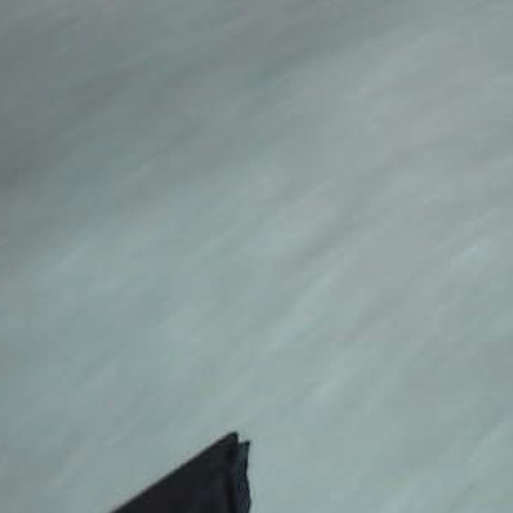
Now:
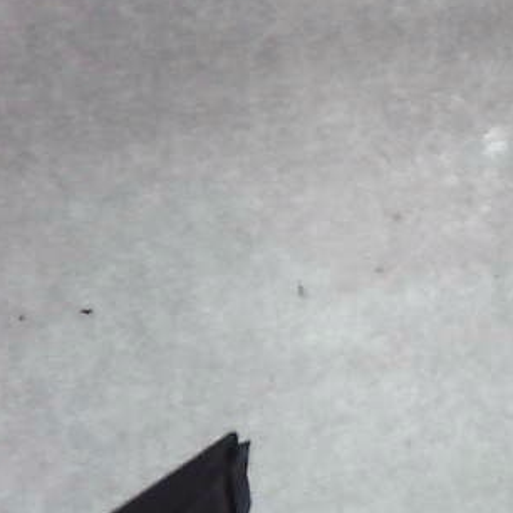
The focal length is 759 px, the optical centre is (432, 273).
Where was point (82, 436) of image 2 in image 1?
out of view
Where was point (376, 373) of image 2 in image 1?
out of view
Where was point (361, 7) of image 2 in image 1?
out of view
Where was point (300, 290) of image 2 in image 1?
out of view
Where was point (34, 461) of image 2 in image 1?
out of view
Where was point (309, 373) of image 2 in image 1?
out of view
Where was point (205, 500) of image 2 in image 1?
on the gripper
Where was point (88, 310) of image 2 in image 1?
out of view
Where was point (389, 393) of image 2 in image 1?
out of view
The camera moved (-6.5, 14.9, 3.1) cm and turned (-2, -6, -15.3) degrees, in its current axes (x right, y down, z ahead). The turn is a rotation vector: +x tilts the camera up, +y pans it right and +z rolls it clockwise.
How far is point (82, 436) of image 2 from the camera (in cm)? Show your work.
Match in image 1: out of view, so can't triangulate
Depth by eye ~ 27.2 cm
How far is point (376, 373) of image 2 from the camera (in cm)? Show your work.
Match in image 1: out of view, so can't triangulate
Depth by eye ~ 27.7 cm
